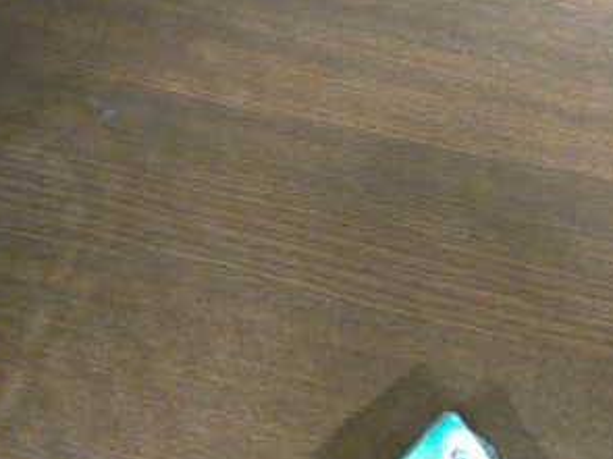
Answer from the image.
How far does point [25, 291] lie from the point of view of this shot?
0.39 meters
What's the depth of point [104, 65] in this frame?
0.44 meters
please estimate depth for point [90, 325]
0.38 meters
